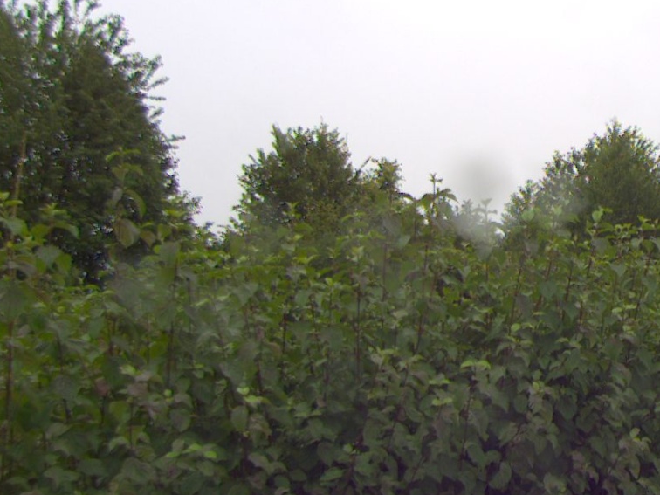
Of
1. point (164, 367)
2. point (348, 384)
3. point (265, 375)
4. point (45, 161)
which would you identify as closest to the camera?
point (348, 384)

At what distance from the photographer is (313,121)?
3395cm

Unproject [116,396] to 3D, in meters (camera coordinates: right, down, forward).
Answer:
(-0.59, 0.42, 2.62)

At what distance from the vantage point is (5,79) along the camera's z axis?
2629cm

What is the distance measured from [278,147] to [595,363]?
102 feet

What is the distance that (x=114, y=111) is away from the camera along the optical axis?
2690 cm

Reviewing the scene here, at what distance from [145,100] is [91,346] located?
2722 centimetres

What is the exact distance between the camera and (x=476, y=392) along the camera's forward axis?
2756 millimetres

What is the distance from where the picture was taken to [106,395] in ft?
8.01

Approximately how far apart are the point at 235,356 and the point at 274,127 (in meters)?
32.0

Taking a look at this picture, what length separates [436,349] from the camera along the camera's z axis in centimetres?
273

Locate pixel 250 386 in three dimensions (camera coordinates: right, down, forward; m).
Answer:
(-0.22, 0.39, 2.55)

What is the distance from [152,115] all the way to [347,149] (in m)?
9.44

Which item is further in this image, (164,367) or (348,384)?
(164,367)

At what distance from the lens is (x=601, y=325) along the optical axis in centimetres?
281

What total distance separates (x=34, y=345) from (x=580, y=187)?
2826 centimetres

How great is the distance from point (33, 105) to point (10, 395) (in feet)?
89.0

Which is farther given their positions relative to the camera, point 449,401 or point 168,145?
point 168,145

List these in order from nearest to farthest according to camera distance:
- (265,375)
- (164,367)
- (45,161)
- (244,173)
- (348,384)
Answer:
1. (348,384)
2. (164,367)
3. (265,375)
4. (45,161)
5. (244,173)

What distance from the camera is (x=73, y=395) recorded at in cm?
248

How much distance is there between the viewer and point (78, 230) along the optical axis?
87.6ft

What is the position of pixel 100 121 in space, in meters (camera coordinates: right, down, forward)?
(-6.36, -3.41, 26.99)
